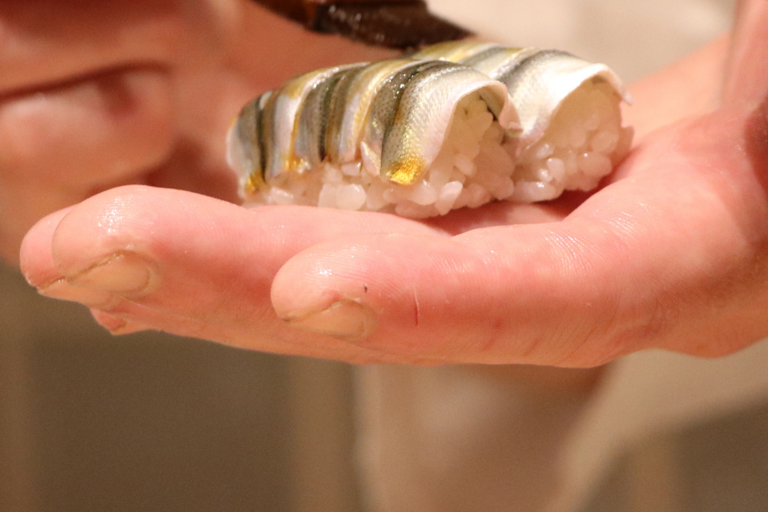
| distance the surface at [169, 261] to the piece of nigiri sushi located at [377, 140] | 7.3 cm. |
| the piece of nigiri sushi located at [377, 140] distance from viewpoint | 42.5 cm. |
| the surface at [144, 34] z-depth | 50.9 cm. |
